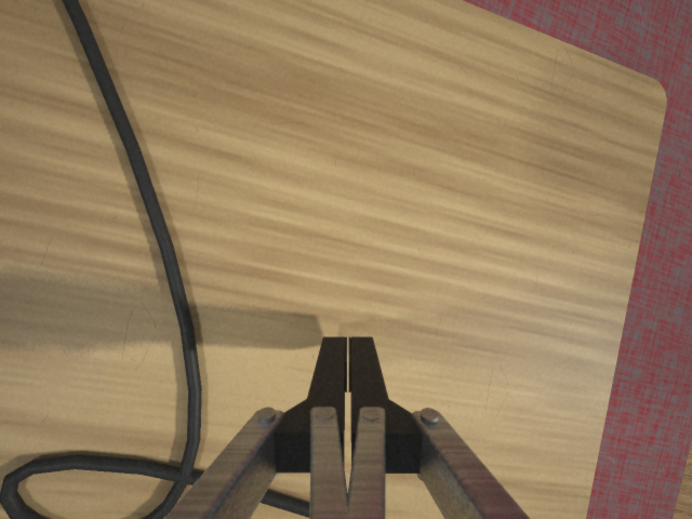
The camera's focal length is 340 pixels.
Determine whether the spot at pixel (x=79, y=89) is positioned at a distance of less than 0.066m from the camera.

no

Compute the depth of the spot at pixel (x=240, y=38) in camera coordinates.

0.140m

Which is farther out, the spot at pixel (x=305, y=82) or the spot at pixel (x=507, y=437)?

the spot at pixel (x=507, y=437)

